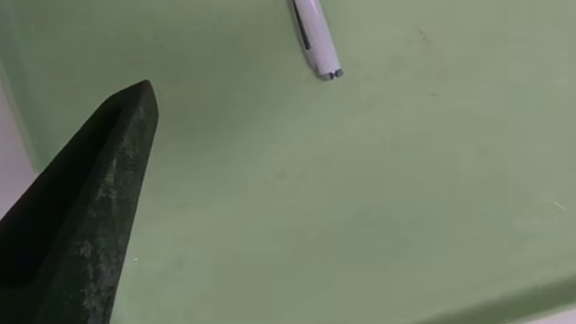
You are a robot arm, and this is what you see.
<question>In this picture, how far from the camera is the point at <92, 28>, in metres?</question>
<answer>I'd estimate 0.232 m.</answer>
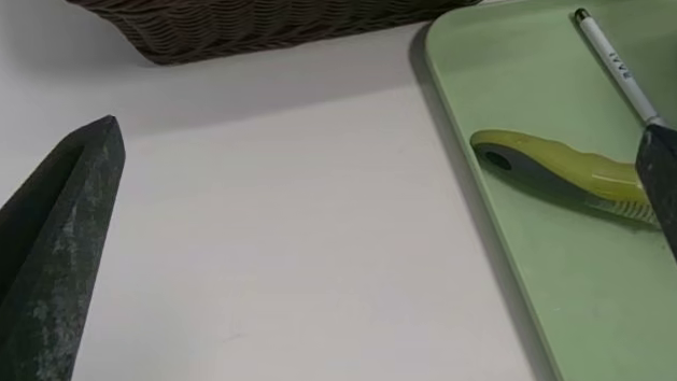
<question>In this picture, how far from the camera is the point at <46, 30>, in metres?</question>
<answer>I'd estimate 0.439 m.</answer>
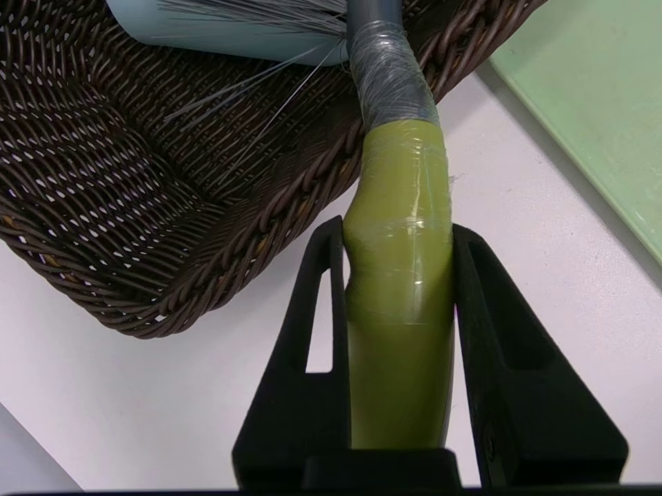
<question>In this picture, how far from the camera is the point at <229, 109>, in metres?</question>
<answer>I'd estimate 0.260 m.</answer>
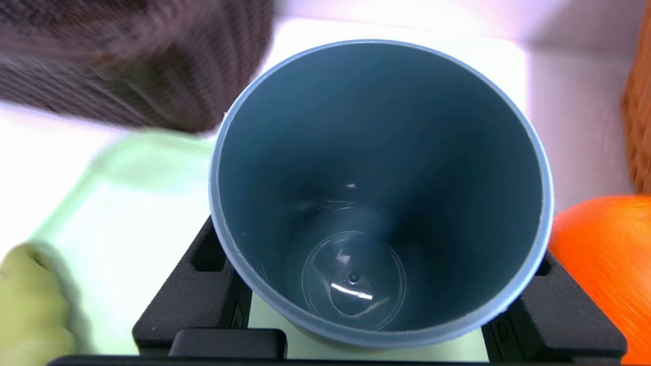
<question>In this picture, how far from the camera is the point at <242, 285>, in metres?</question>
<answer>I'd estimate 0.085 m.</answer>
